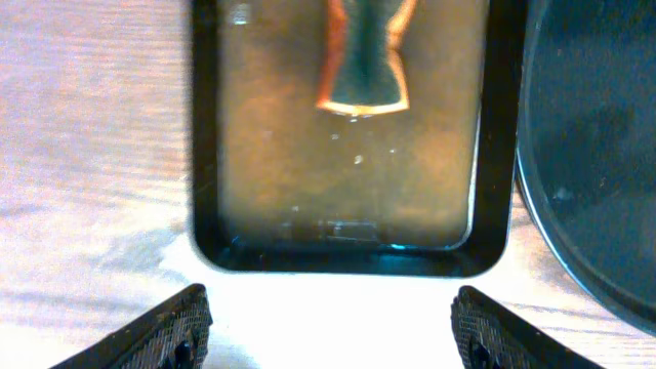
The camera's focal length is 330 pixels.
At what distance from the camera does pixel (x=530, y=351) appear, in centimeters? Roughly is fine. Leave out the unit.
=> 6
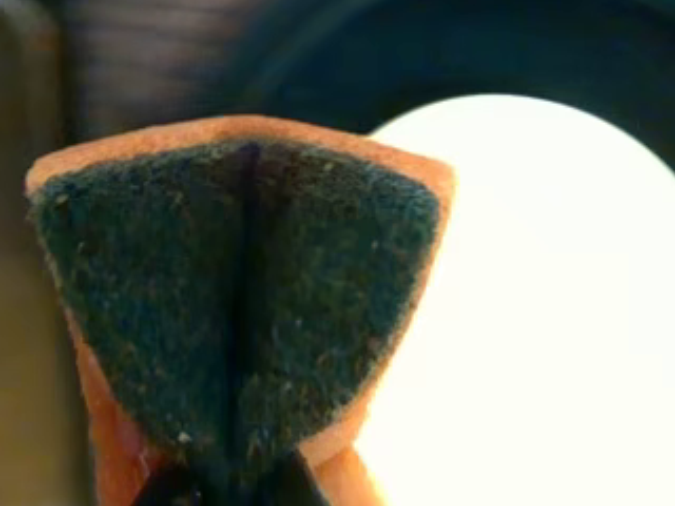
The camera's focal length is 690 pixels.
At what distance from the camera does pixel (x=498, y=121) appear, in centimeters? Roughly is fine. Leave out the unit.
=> 28
